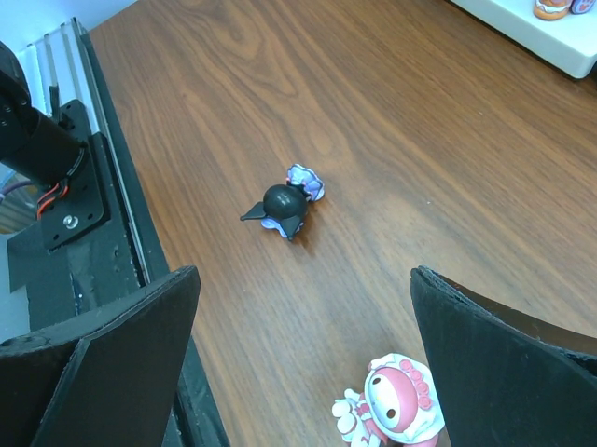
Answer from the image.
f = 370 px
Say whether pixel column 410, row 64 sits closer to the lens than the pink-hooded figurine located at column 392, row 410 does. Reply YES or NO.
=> NO
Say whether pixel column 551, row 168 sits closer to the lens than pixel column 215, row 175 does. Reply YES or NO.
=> YES
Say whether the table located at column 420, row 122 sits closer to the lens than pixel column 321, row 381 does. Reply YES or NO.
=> NO
